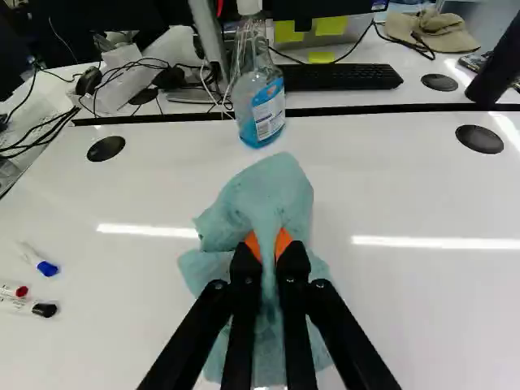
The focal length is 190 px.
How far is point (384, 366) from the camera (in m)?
0.081
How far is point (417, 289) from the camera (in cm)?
25.1
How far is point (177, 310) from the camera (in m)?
0.258
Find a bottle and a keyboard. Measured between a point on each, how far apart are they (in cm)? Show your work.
Bottle: pixel (257, 80), depth ≈ 33.1 cm
Keyboard: pixel (322, 76), depth ≈ 50.2 cm
Difference across the image ≈ 19.9 cm
Depth difference = 50.2 - 33.1 = 17.1 cm
Straight-line distance = √(difference across the image² + depth difference²) = √(19.9² + 17.1²) = 26.2 cm
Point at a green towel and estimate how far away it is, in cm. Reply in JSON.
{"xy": [268, 198], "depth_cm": 15.0}
